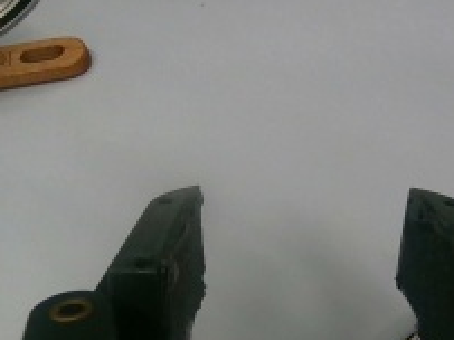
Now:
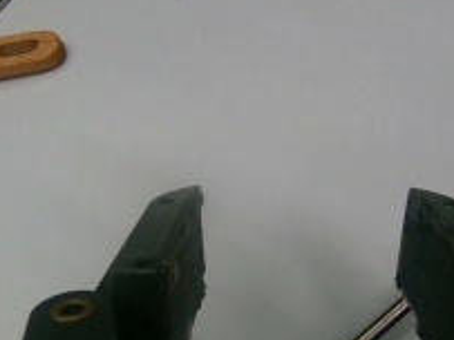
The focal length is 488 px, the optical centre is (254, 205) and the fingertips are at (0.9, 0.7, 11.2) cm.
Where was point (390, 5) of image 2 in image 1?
[408, 14]
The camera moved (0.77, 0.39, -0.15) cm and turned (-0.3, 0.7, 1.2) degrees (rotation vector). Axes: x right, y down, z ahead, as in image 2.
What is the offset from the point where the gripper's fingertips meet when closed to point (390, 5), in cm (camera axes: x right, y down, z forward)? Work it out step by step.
Same point in image 1: (408, 14)
Lens distortion: small
Without the rotation = (408, 14) rotated by (0.3, -0.7, -1.2) degrees = (398, 9)
Disparity in x = 398 - 390 = 8 px, too small to triangulate
Depth: about 26.0 cm
Right of the camera = (x - centre x) * depth / focal length = (390 - 254) * 26.0 / 488 = 7.2 cm
Down from the camera = (y - centre y) * depth / focal length = (5 - 205) * 26.0 / 488 = -10.7 cm
Offset = (right, down, depth) - fingertips = (7.2, -10.7, 26.0) - (0.9, 0.7, 11.2) = (6.3, -11.4, 14.8) cm
Between the fingers? no
